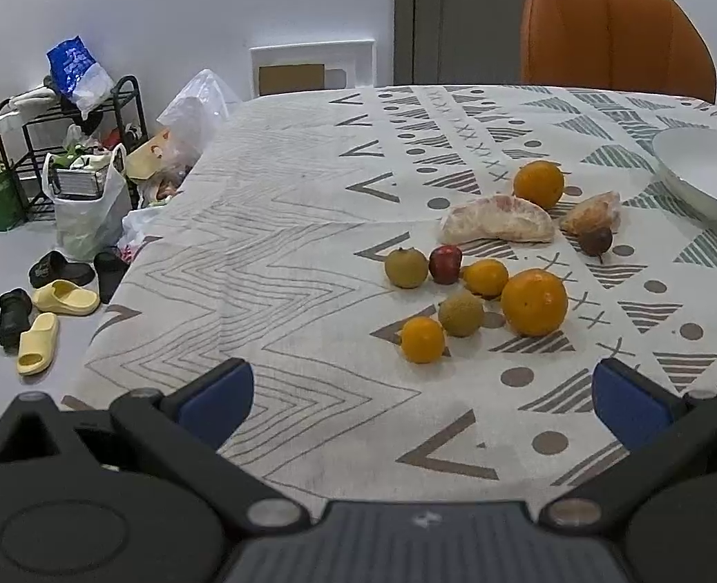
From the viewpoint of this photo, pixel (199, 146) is 173.6 cm away.
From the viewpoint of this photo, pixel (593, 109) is 58.5 cm away.
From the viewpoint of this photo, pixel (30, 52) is 165.8 cm away.
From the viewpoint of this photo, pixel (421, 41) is 174.3 cm away.
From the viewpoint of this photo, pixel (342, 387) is 27.2 cm away.
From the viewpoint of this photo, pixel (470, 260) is 35.8 cm away.
